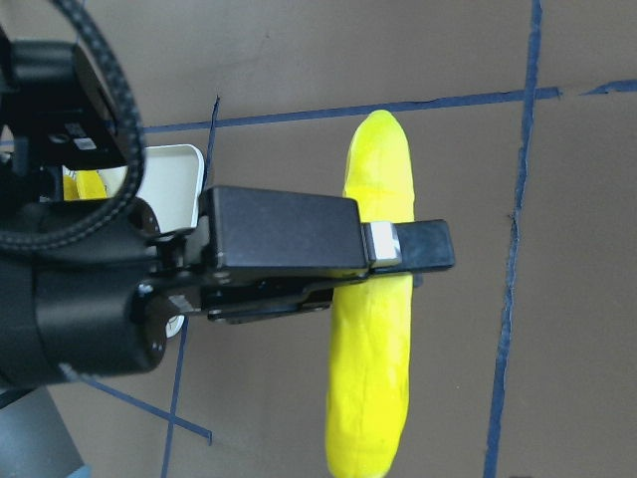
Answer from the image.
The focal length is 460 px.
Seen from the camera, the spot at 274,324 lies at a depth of 0.53 m.
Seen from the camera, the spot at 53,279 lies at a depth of 0.15 m.
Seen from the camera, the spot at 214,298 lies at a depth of 0.16 m.
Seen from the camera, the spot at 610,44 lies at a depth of 0.38 m.
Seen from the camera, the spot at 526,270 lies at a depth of 0.39 m.
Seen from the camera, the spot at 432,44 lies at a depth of 0.46 m.
